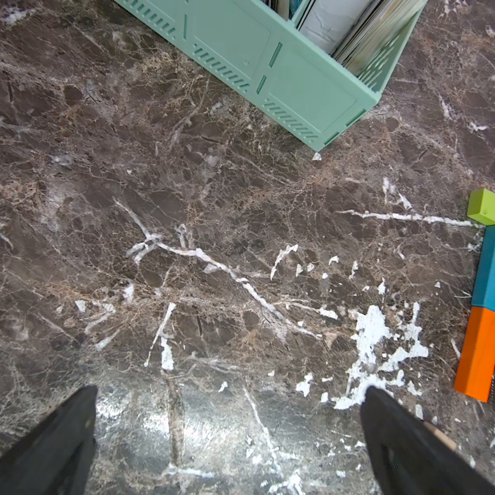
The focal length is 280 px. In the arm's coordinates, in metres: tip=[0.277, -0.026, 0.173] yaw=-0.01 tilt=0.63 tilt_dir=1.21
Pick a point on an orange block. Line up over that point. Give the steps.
Orange block: at (484, 327)
Going straight down, the gripper lands at: (186, 329)
Offset right in the picture: about 0.314 m
Offset up in the picture: about -0.006 m
Picture right, in the arm's axes = (cos(yaw), sin(yaw)) = (cos(-0.01), sin(-0.01)) = (1.000, -0.010)
Picture up, in the arm's axes = (-sin(yaw), cos(yaw)) = (0.010, 1.000)
Move = offset right * picture right + offset up * picture up = 0.314 * (1.000, -0.010) + (-0.006) * (0.010, 1.000) = (0.314, -0.009) m
Goal = tip + move = (0.277, -0.026) + (0.314, -0.009) = (0.591, -0.035) m
Distance to move = sqrt(0.314^2 + (-0.009)^2) = 0.314 m
Lined up before the move (within 0.02 m)? 0.314 >= 0.02, so no
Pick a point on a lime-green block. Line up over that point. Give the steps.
Lime-green block: at (490, 208)
Going straight down, the gripper lands at: (186, 329)
Offset right in the picture: about 0.333 m
Offset up in the picture: about 0.115 m
Picture right, in the arm's axes = (cos(yaw), sin(yaw)) = (cos(-0.01), sin(-0.01)) = (1.000, -0.010)
Picture up, in the arm's axes = (-sin(yaw), cos(yaw)) = (0.010, 1.000)
Move = offset right * picture right + offset up * picture up = 0.333 * (1.000, -0.010) + 0.115 * (0.010, 1.000) = (0.334, 0.112) m
Goal = tip + move = (0.277, -0.026) + (0.334, 0.112) = (0.611, 0.086) m
Distance to move = sqrt(0.334^2 + 0.112^2) = 0.352 m
Lined up before the move (within 0.02 m)? 0.352 >= 0.02, so no
